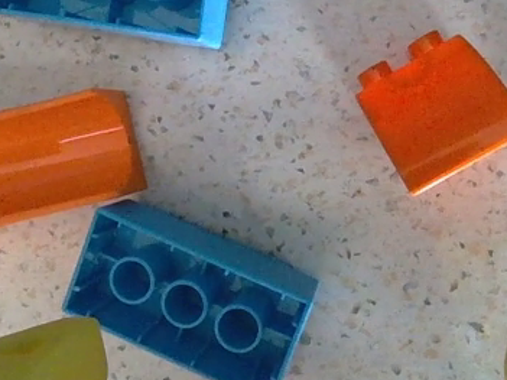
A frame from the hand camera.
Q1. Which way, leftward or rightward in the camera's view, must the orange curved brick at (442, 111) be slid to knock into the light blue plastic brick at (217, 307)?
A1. leftward

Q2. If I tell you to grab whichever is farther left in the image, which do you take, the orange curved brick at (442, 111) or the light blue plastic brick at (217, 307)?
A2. the light blue plastic brick

